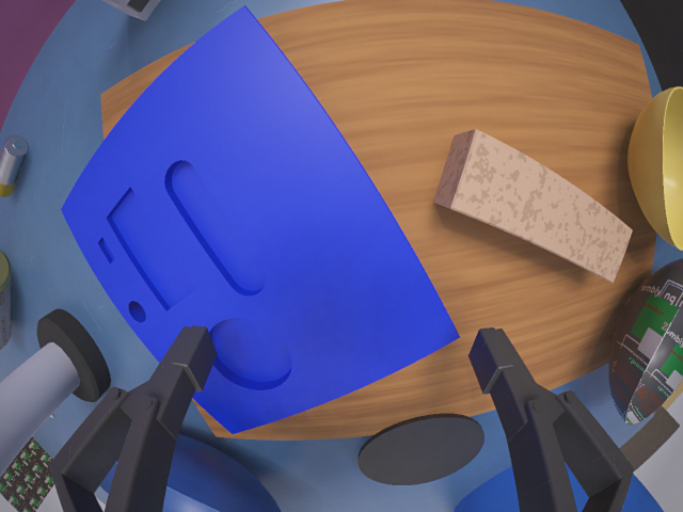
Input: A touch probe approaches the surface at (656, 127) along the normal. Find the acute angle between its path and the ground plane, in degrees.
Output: 6°
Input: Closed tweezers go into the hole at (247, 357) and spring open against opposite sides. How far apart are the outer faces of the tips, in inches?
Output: 1.9 in
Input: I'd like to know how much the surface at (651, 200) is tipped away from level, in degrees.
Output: 75°
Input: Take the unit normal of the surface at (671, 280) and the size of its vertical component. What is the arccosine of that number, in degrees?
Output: 76°
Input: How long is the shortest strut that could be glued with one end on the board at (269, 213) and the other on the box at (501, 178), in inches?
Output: 0.8 in
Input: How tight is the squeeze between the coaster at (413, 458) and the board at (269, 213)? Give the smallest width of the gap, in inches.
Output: 2.2 in
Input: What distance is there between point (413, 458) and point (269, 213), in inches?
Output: 8.1 in
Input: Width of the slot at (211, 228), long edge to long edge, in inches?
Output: 0.7 in
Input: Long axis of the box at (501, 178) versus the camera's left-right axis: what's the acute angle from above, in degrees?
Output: 17°
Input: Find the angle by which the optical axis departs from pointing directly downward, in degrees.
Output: 17°
